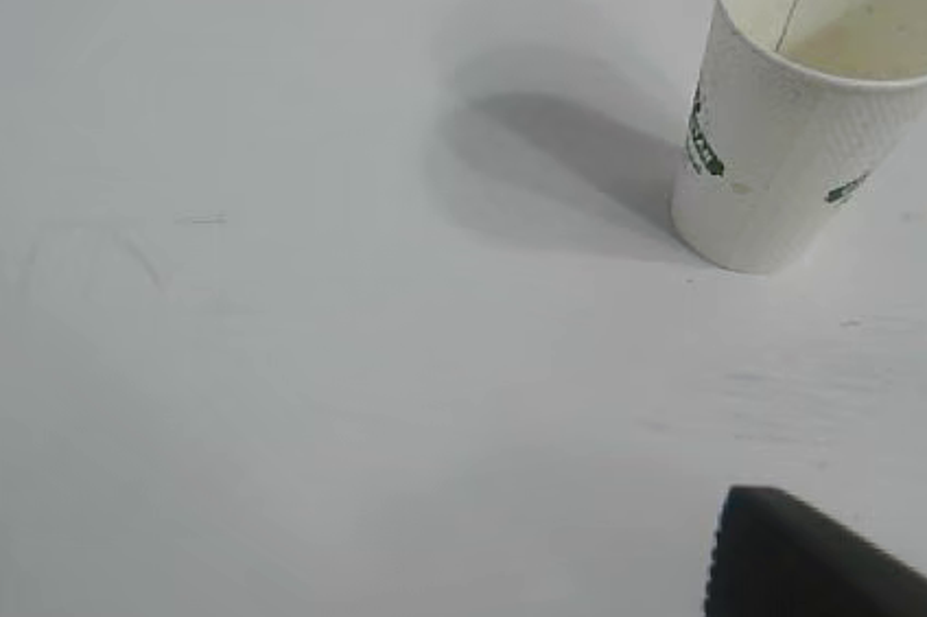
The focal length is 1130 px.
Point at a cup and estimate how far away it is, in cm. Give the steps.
Location: (816, 103)
Edges: (712, 12), (883, 159)
Size in the image = √((883 − 712)² + (159 − 12)²) = 225 px
Actual size ≈ 7.8 cm
Depth = focal length × actual size ÷ size in the image = 1130 × 7.8 ÷ 225 = 39.2 cm
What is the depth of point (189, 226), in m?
0.476
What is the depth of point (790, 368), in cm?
43.6
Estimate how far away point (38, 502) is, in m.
0.400
